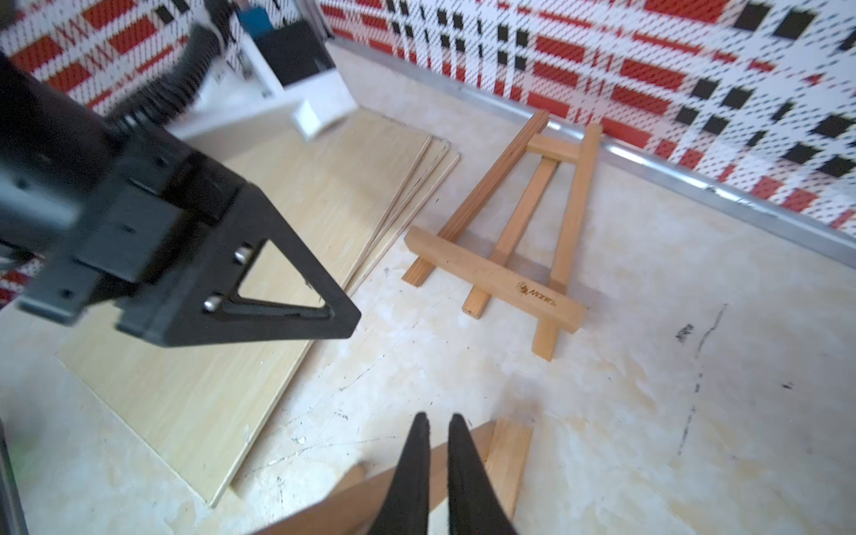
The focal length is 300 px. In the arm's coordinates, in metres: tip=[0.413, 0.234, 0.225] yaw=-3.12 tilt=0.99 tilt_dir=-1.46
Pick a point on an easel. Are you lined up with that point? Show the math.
Easel: at (539, 299)
Spot straight below the gripper: (461, 442)
Gap right in the image ≈ 0.079 m
Gap up in the image ≈ 0.107 m
Image right, in the arm's axes = (cos(yaw), sin(yaw)) = (cos(-3.12), sin(-3.12)) = (-1.000, -0.022)
Image up, in the arm's axes = (-sin(yaw), cos(yaw)) = (0.022, -1.000)
Move = gap right * image right + gap up * image up = 0.079 * (-1.000, -0.022) + 0.107 * (0.022, -1.000) = (-0.077, -0.109) m
Target = tip + move = (0.413, 0.234) + (-0.077, -0.109) = (0.336, 0.125) m
Length of the move = sqrt((-0.077)^2 + (-0.109)^2) = 0.133 m
Lined up (within 0.02 m)? 0.133 >= 0.02, so no
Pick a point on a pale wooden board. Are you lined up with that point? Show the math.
Pale wooden board: at (194, 398)
Spot straight below the gripper: (461, 442)
Gap right in the image ≈ -0.280 m
Gap up in the image ≈ 0.036 m
Image right, in the arm's axes = (cos(yaw), sin(yaw)) = (cos(-3.12), sin(-3.12)) = (-1.000, -0.022)
Image up, in the arm's axes = (-sin(yaw), cos(yaw)) = (0.022, -1.000)
Move = gap right * image right + gap up * image up = -0.280 * (-1.000, -0.022) + 0.036 * (0.022, -1.000) = (0.281, -0.030) m
Target = tip + move = (0.413, 0.234) + (0.281, -0.030) = (0.694, 0.204) m
Length of the move = sqrt(0.281^2 + (-0.030)^2) = 0.283 m
Lined up (within 0.02 m)? 0.283 >= 0.02, so no
